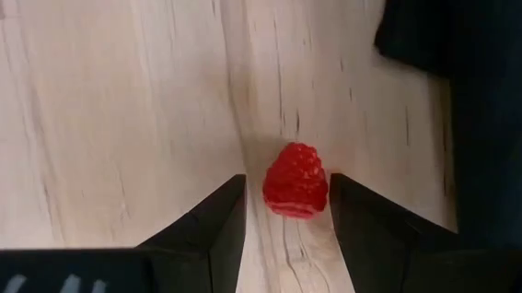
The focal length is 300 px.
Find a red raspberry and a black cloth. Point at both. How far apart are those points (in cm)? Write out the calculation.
Red raspberry: pixel (295, 183), depth ~ 10.6 cm
Black cloth: pixel (465, 28), depth ~ 9.0 cm
Difference in the image plane ~ 7.0 cm
Depth difference = 10.6 - 9.0 = 1.6 cm
Total distance = sqrt(difference in the image plane**2 + depth difference**2) = sqrt(7.0**2 + 1.6**2) = 7.2 cm
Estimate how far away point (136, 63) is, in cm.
11.5
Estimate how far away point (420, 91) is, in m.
0.114
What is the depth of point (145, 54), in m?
0.115
